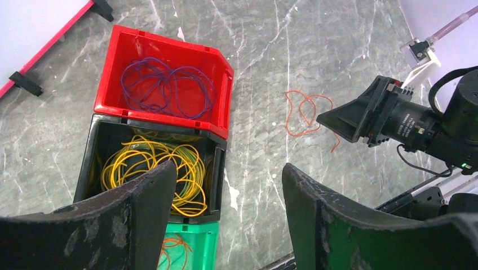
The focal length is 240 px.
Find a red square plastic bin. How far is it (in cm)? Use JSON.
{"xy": [135, 45], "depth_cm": 32.9}
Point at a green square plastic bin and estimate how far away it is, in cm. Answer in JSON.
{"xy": [199, 243], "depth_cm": 34.9}
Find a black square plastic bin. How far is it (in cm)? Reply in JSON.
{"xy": [113, 130], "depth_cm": 30.7}
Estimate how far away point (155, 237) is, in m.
0.11
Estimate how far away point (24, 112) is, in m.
0.33
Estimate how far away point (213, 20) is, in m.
0.45
